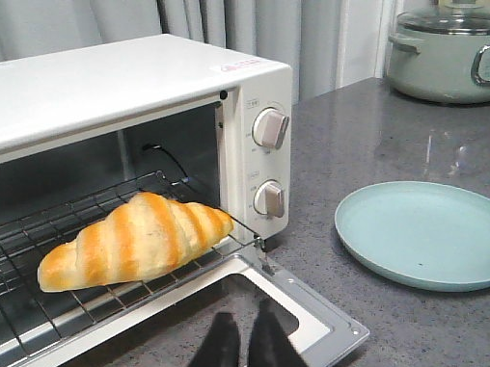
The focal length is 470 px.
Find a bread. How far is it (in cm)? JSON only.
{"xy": [152, 235], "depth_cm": 35.4}
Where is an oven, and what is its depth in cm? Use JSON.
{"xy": [52, 139], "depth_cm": 30.8}
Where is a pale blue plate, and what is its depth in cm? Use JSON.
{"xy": [433, 236], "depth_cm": 53.0}
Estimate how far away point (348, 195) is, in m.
0.572
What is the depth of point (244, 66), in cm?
41.2
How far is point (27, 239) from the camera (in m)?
0.493
